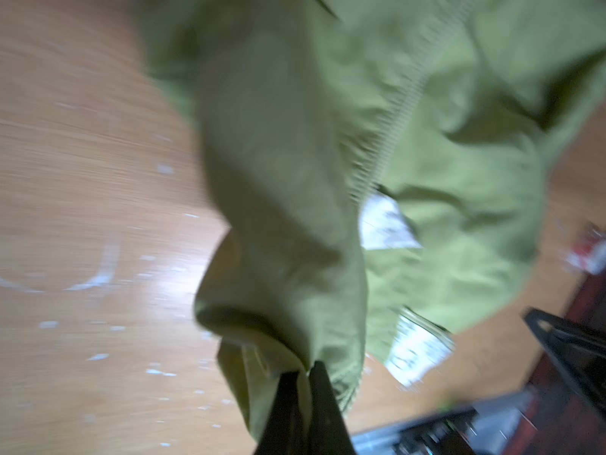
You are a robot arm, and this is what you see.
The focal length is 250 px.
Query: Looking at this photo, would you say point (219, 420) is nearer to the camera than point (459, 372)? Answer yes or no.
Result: Yes
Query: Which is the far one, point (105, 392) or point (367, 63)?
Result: Point (105, 392)
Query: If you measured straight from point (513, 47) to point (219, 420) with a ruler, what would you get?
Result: 47.1 cm
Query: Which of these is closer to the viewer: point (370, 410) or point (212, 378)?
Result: Point (212, 378)
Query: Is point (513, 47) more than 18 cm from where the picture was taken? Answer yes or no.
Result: Yes
